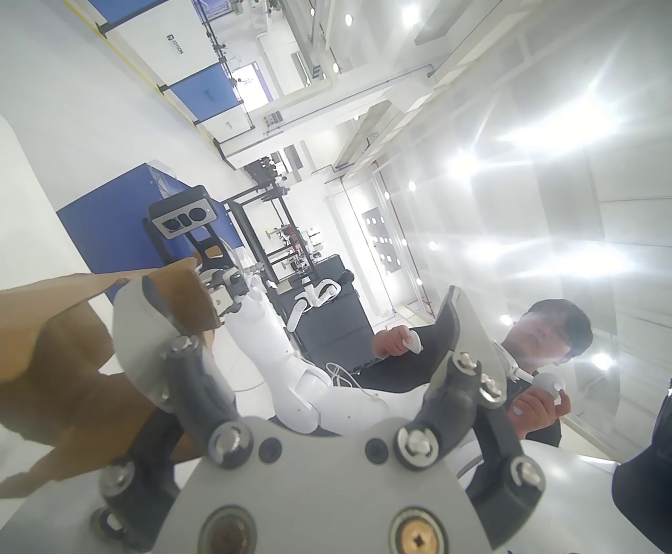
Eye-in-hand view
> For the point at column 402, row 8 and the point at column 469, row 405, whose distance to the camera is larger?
The point at column 402, row 8
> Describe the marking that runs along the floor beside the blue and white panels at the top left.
It is a yellow line.
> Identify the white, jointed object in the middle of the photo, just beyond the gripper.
It is a white robot arm.
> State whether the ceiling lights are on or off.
The ceiling lights are on.
